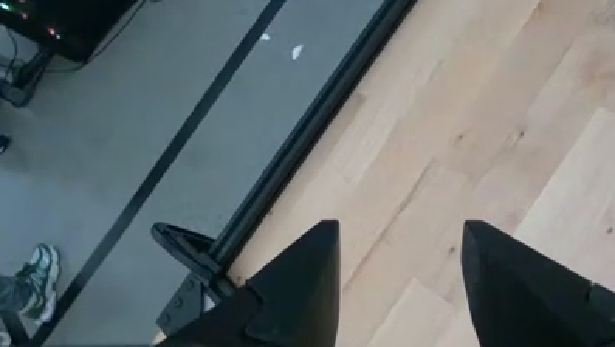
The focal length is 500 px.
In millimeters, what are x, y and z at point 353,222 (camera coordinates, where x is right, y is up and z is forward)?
(43, -44, 456)

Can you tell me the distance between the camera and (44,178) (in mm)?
2245

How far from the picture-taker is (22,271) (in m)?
2.047

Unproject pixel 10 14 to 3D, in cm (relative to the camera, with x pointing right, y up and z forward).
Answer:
(-117.1, 63.1, 208.7)

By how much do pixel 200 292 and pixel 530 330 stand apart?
448mm

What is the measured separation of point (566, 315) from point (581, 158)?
0.357 m

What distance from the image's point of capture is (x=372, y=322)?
419 mm

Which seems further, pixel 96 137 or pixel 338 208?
pixel 96 137

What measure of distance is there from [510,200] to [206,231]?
139.4cm

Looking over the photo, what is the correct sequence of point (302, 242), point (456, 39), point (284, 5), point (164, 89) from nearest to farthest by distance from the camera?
point (302, 242), point (456, 39), point (284, 5), point (164, 89)

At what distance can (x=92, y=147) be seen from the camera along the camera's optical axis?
2.146 meters

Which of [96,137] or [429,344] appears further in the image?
[96,137]

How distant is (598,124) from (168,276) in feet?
5.084

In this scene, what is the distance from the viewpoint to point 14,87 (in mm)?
2465

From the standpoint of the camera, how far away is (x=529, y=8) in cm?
42.9

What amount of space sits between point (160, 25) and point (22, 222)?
3.305 ft

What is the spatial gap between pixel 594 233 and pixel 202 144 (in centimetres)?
159.0

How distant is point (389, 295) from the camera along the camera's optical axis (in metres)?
0.419

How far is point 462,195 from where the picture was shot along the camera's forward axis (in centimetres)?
41.1

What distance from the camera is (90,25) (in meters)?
2.266

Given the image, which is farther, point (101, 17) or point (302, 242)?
point (101, 17)

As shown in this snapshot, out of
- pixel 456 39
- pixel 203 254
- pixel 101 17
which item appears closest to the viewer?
pixel 456 39

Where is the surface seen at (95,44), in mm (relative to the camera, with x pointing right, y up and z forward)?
(-940, 580, 2325)
